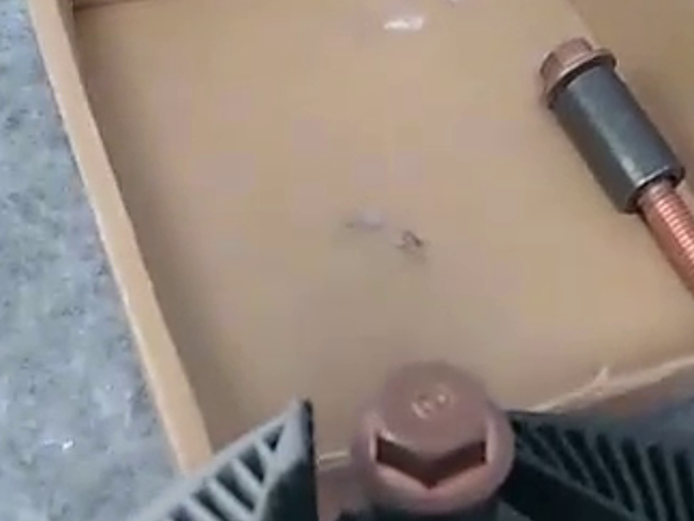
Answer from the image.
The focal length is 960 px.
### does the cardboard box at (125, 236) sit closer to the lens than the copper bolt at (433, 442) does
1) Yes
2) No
2

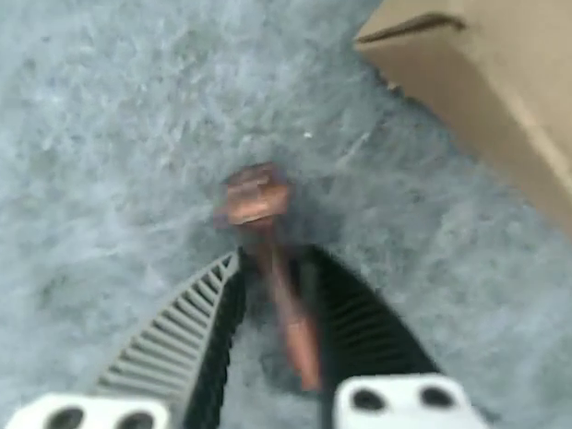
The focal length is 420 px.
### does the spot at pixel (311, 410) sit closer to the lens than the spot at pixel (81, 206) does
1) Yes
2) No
2

